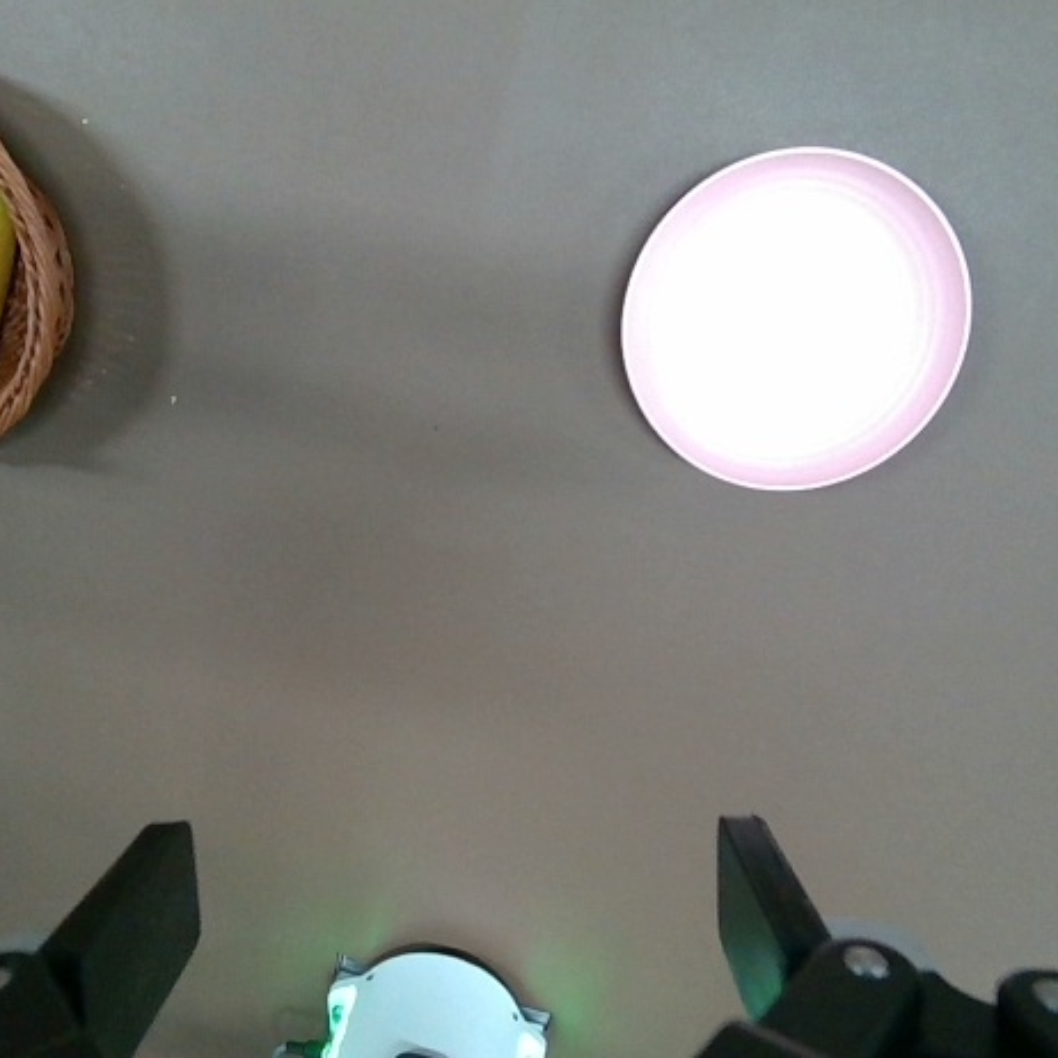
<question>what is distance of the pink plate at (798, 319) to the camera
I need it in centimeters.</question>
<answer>51.9 cm</answer>
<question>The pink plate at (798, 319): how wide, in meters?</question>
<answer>0.196 m</answer>
